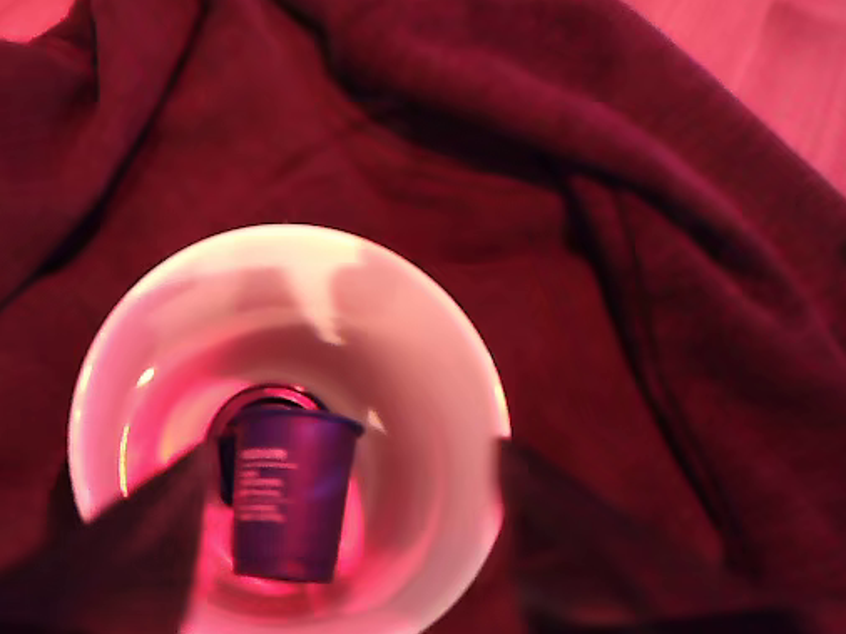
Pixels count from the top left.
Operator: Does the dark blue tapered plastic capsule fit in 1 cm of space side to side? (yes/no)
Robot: no
